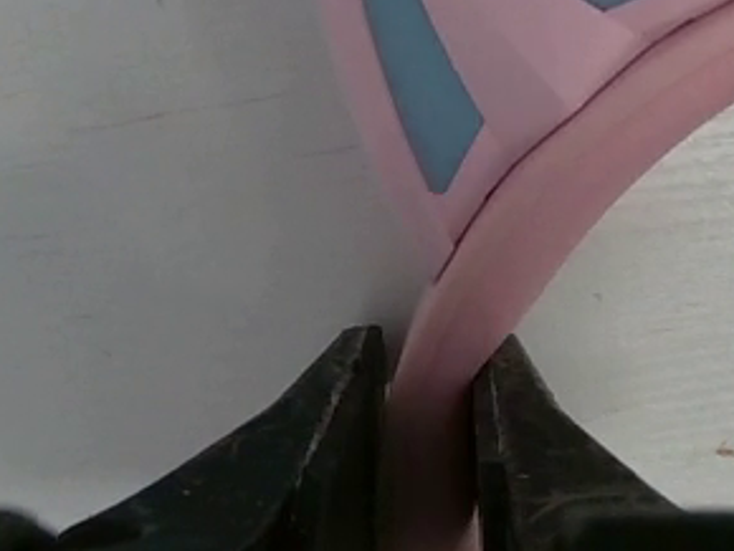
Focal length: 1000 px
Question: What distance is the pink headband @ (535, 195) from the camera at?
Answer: 116 mm

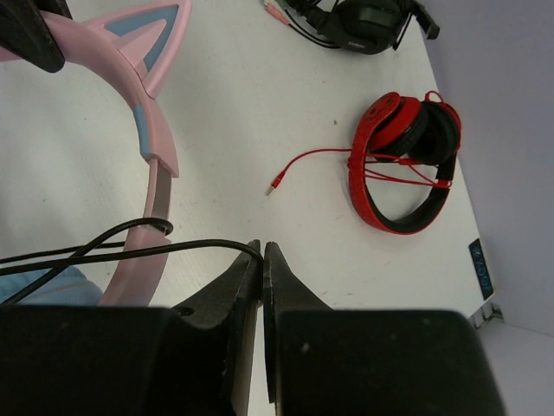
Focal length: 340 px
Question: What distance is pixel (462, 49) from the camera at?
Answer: 496 mm

